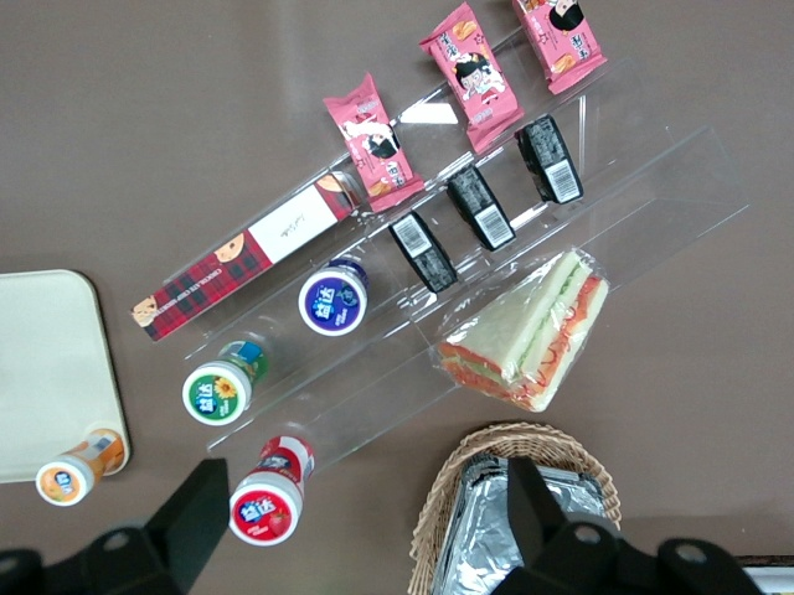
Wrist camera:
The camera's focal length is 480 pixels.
> my fingertips and the small black packet at 541,143, less than 21 in apart? Return a boolean.
true
> what's the side-to-side gap from the fingers to the sandwich
(in inches) Roughly is fine. Leave out the unit. Count left as positive.
-3
> In gripper-forward terms, how far away is the sandwich from the tips, in inches? Roughly is fine. Leave out the unit.
6
